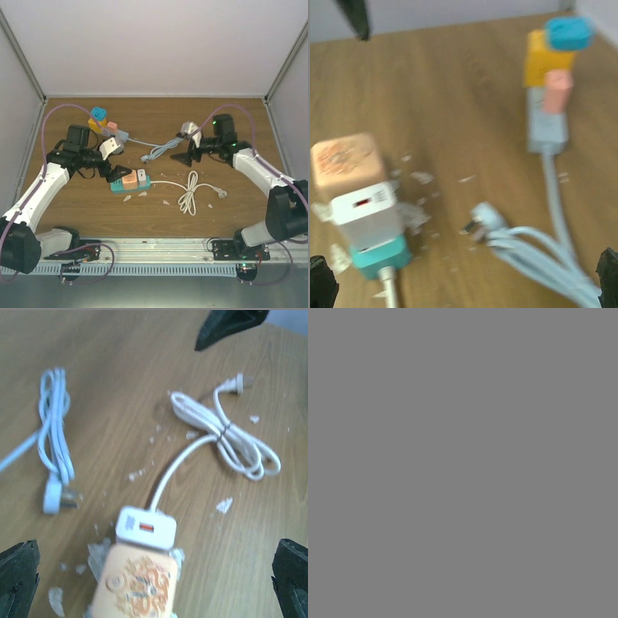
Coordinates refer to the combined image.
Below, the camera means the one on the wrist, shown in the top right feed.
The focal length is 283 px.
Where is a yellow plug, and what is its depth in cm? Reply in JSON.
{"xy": [548, 64], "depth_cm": 39.0}
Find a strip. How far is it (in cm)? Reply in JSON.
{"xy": [548, 125], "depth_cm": 37.2}
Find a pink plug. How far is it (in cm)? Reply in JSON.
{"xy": [557, 90], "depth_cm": 35.6}
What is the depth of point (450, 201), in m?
0.331
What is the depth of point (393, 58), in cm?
53.7
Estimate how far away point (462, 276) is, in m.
0.275
